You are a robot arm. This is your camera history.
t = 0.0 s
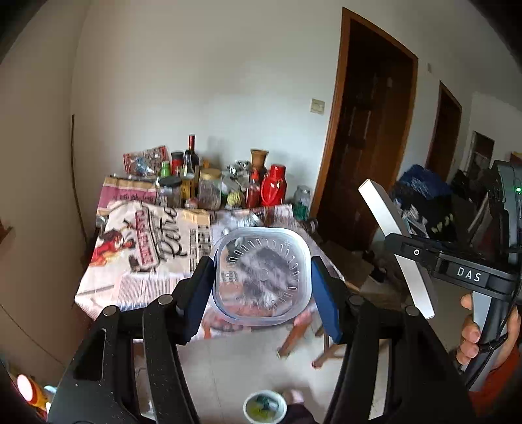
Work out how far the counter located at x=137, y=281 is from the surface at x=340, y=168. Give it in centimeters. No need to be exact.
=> about 207 cm
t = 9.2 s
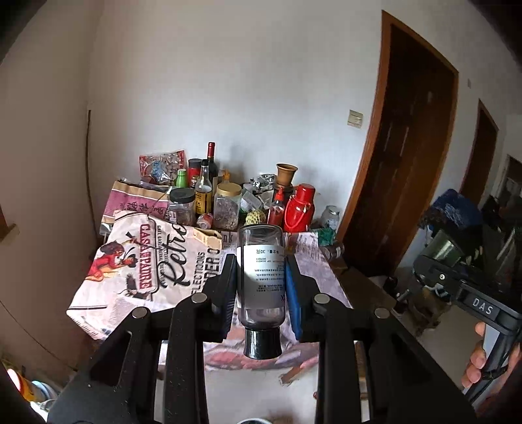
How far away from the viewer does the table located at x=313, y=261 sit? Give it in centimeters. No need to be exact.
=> about 64 cm
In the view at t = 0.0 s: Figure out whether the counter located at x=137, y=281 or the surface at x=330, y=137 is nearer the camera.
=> the counter located at x=137, y=281
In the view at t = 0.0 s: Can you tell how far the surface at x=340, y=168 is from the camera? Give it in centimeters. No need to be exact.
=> about 201 cm
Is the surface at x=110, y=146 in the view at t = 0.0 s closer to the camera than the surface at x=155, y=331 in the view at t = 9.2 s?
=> no
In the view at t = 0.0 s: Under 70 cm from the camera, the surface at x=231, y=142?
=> no
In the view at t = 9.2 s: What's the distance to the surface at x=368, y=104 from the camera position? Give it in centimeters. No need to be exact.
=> about 84 cm
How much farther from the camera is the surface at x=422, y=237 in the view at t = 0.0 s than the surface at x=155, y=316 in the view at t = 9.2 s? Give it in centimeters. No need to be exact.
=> 103 cm
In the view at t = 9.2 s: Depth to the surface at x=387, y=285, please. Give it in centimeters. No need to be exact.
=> about 141 cm
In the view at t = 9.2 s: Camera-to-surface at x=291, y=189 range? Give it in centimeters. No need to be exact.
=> about 77 cm
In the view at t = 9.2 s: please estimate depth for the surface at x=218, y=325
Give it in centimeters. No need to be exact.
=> about 7 cm
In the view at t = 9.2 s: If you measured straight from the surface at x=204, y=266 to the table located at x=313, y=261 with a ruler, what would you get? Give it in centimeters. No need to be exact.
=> about 36 cm
